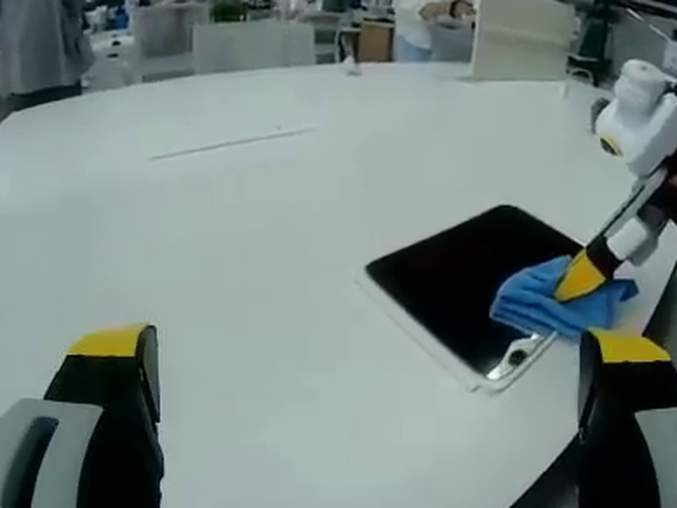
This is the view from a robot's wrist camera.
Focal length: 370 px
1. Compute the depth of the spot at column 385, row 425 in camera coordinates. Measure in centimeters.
Depth: 23.2 cm.
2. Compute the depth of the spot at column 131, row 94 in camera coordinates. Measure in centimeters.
Depth: 99.0 cm.
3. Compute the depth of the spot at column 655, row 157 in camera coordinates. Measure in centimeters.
Depth: 18.3 cm.
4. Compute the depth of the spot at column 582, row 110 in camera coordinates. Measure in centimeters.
Depth: 105.5 cm.
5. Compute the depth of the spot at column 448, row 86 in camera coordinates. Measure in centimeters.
Depth: 114.6 cm.
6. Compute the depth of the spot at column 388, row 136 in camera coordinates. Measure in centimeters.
Depth: 72.1 cm.
